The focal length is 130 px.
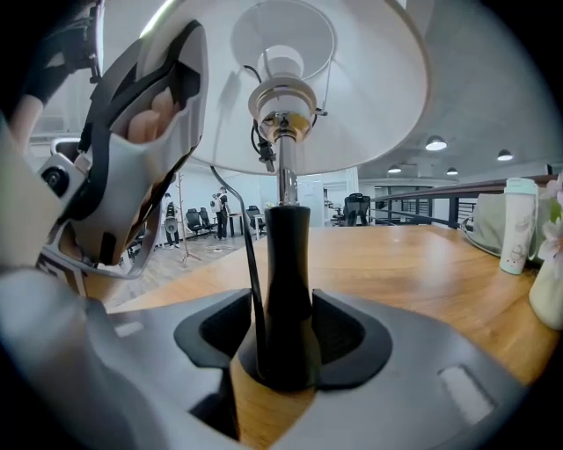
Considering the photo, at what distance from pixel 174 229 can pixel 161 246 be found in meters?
0.926

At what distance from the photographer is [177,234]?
318.9 centimetres

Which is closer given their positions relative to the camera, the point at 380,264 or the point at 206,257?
the point at 380,264

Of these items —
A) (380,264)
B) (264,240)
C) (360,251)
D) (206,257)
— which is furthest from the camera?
(206,257)

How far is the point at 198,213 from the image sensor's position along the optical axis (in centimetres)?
449.6

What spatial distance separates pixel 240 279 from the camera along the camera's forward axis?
269 millimetres

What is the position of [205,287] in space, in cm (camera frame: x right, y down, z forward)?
(-15.8, 13.2, 23.5)

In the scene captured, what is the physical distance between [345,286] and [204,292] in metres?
0.267

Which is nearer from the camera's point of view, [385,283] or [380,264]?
[385,283]

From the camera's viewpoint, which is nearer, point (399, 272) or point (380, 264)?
point (399, 272)

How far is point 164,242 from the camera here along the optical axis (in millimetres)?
3193

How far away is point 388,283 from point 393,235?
42.1cm

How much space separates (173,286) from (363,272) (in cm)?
41.2

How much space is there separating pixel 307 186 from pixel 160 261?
4350mm

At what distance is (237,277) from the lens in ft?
0.918

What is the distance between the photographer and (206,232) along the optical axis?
4771 millimetres

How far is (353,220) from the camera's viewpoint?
8.304 feet

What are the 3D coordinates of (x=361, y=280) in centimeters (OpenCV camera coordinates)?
(15.4, 11.1, 22.4)

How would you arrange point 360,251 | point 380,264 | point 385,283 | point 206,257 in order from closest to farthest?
point 385,283 < point 380,264 < point 360,251 < point 206,257

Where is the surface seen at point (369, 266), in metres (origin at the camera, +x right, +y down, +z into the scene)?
(0.202, 0.101, 0.271)

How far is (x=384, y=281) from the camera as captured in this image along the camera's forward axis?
0.204 metres

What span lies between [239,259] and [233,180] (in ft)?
16.747

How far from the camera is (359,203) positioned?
2.402m
